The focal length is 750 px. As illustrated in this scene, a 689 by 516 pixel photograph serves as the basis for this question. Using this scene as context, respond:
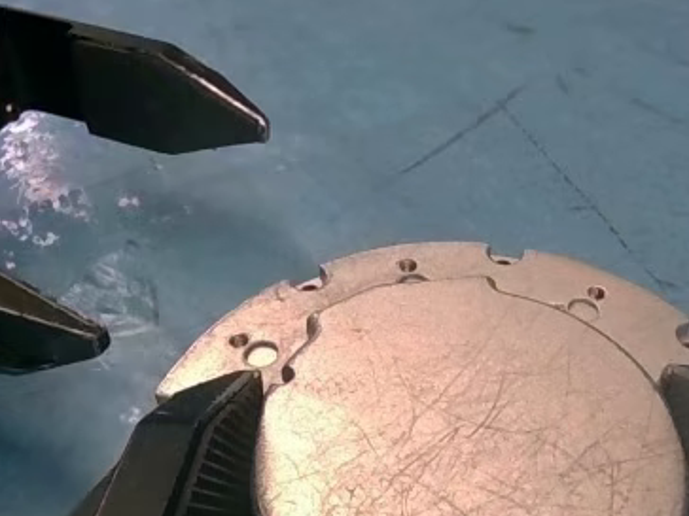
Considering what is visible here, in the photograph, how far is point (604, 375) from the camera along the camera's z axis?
102 mm

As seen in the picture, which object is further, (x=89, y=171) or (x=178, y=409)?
(x=89, y=171)

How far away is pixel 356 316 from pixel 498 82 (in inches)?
6.75

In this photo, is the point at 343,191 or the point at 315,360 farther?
the point at 343,191

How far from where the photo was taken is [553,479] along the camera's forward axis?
90 mm

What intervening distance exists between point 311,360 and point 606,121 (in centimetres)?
16.9

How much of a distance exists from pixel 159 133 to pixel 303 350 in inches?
4.14

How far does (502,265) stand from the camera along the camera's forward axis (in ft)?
0.416

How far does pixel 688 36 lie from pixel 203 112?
193mm

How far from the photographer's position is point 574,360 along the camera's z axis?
4.09 inches

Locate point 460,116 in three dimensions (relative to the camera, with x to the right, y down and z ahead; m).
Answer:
(0.038, -0.046, 0.247)

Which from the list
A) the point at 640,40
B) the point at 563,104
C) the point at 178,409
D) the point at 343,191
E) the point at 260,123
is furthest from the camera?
the point at 640,40

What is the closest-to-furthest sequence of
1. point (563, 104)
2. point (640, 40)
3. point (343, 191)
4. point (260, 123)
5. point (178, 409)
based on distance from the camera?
point (178, 409), point (260, 123), point (343, 191), point (563, 104), point (640, 40)

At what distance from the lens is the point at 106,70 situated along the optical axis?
7.28 inches

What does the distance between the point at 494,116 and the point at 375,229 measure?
68 millimetres

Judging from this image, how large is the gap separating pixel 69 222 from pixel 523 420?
16.5 centimetres

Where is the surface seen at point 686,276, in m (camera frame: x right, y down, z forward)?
(0.086, 0.005, 0.185)

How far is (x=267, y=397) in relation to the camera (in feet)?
0.335

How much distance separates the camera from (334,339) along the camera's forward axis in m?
0.110

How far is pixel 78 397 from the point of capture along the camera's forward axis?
17.3 centimetres

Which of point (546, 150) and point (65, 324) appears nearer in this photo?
point (65, 324)

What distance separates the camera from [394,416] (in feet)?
0.322

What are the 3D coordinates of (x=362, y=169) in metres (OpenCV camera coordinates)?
(0.005, -0.027, 0.229)
